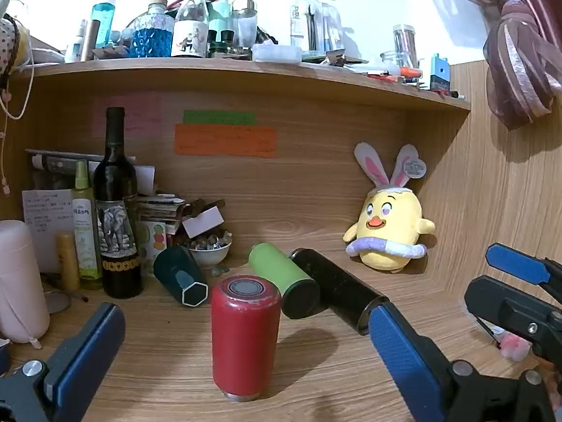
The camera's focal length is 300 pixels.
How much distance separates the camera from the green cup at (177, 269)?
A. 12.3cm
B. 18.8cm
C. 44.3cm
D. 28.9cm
C
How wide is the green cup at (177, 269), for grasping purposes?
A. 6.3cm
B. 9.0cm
A
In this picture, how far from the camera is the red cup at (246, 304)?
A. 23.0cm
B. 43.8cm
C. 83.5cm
A
